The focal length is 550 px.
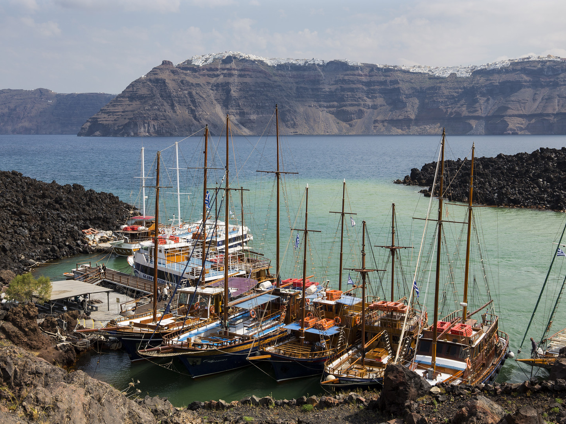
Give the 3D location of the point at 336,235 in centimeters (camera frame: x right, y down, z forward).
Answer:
(521, 229, 5429)

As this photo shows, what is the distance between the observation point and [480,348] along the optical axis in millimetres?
26161

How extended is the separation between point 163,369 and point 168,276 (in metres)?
13.2

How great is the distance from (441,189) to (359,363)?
8698 mm

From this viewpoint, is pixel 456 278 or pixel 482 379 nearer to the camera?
pixel 482 379

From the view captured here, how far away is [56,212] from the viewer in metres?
61.2

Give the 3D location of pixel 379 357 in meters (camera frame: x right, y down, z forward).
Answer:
(4.44, 6.73, 25.85)

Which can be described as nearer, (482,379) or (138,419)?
(138,419)

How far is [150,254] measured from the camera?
1671 inches

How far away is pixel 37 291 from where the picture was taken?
32.6 m

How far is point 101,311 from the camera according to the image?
34608 mm

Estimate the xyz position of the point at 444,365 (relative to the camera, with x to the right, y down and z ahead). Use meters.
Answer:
(7.02, 6.69, 24.43)

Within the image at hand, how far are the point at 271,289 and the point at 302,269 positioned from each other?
11.3 m

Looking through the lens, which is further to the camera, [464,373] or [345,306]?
[345,306]

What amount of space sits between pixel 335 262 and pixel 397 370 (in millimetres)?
27957

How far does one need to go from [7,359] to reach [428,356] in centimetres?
1821

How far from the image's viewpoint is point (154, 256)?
33.7 metres

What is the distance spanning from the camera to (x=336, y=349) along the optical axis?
2666 cm

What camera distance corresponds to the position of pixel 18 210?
189 feet

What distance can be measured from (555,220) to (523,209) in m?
9.29

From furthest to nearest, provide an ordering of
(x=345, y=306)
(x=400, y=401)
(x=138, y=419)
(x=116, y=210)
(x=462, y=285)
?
(x=116, y=210)
(x=462, y=285)
(x=345, y=306)
(x=400, y=401)
(x=138, y=419)

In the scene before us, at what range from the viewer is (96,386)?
43.2ft

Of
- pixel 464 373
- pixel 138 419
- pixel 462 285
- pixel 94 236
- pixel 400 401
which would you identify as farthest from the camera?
pixel 94 236
